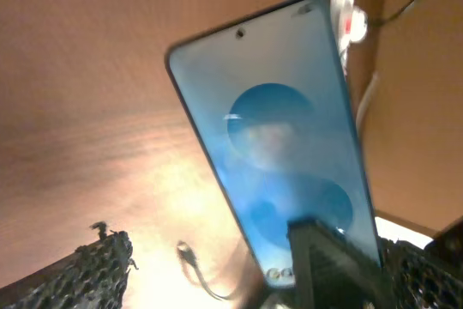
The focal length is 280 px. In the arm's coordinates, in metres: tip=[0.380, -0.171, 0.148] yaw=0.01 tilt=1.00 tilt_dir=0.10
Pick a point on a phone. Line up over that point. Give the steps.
Phone: at (256, 72)
Going straight down, the gripper lands at: (46, 152)
Offset right in the picture ≈ 0.039 m
Offset up in the picture ≈ 0.056 m
Picture right, in the arm's axes = (cos(yaw), sin(yaw)) = (cos(0.01), sin(0.01)) = (1.000, 0.010)
Picture up, in the arm's axes = (-sin(yaw), cos(yaw)) = (-0.010, 1.000)
Move = offset right × picture right + offset up × picture up = 0.039 × (1.000, 0.010) + 0.056 × (-0.010, 1.000) = (0.038, 0.056) m
New position = tip + move = (0.380, -0.171) + (0.038, 0.056) = (0.418, -0.115) m
Distance to move = √(0.038² + 0.056²) = 0.068 m
Lined up before moving (within 0.02 m)? 0.068 ≥ 0.02, so no
